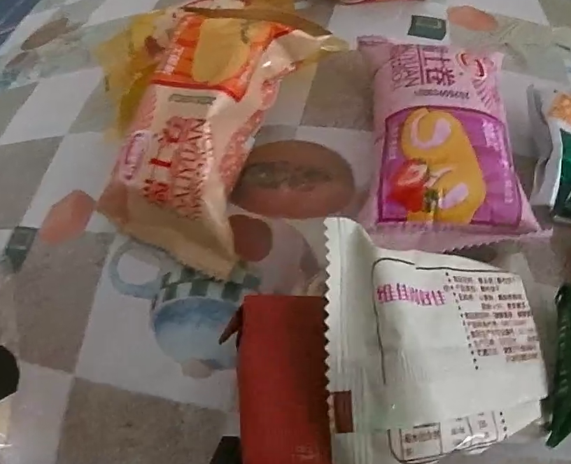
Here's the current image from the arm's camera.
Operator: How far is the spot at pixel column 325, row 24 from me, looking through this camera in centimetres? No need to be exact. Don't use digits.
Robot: Twenty-three centimetres.
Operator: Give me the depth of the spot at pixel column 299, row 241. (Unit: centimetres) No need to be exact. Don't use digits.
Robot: Sixteen centimetres.
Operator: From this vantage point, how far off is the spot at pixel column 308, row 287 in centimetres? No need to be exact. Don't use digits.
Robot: Fourteen centimetres.
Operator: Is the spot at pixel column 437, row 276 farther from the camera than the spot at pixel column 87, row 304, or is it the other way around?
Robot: The spot at pixel column 87, row 304.
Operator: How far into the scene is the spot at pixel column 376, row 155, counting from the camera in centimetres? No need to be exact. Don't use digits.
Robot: Fourteen centimetres.
